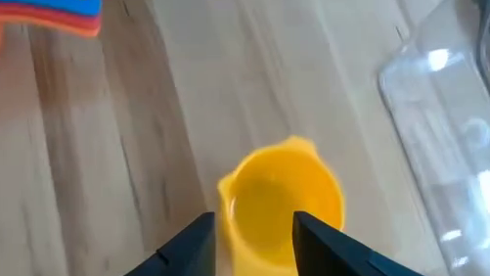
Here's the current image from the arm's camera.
side-to-side offset of the yellow measuring cup at column 282, row 182 from fingertips
Round it. Write numbers in words.
Answer: right by three centimetres
Tell me whether the jaws would still fall short of the yellow measuring cup at column 282, row 182 once pushed 20 centimetres along their axis.
Answer: nope
